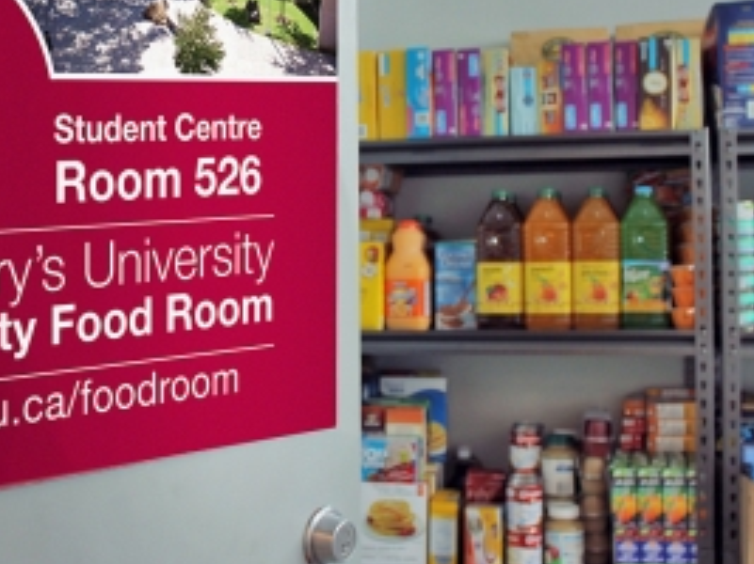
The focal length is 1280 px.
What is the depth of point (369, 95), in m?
3.559
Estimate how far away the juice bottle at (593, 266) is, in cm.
338.5
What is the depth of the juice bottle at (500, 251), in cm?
348.0
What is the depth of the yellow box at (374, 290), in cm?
352.4
